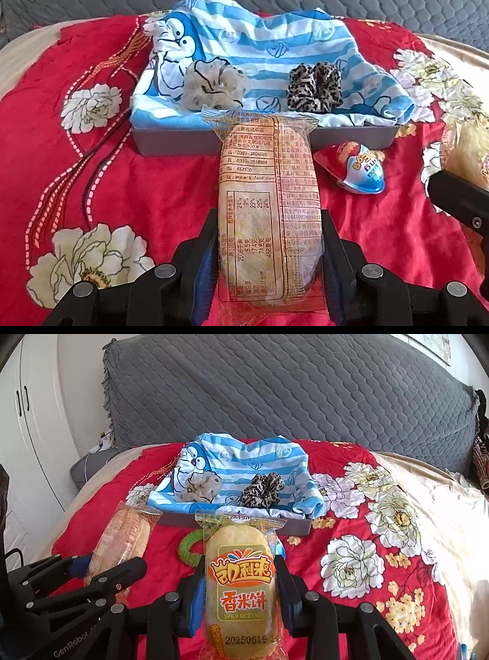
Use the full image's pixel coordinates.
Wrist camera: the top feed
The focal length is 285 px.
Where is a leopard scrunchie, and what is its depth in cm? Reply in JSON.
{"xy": [316, 92], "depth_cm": 36.5}
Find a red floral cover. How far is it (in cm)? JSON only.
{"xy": [139, 187], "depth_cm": 26.4}
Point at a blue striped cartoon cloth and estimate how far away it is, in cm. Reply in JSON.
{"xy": [277, 44], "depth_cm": 43.3}
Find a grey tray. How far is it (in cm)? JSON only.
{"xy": [185, 143], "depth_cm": 28.8}
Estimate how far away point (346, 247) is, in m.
0.09
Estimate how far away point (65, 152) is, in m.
0.26
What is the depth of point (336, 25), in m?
0.42
